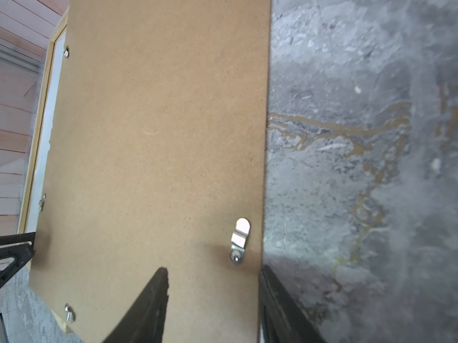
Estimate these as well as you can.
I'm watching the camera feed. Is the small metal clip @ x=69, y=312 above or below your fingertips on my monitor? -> Below
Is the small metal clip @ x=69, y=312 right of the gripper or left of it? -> Left
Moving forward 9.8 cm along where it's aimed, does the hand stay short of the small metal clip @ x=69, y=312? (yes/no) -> No
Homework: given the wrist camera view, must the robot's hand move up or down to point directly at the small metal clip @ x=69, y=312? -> Down
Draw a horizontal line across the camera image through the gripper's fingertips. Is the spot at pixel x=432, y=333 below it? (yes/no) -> Yes
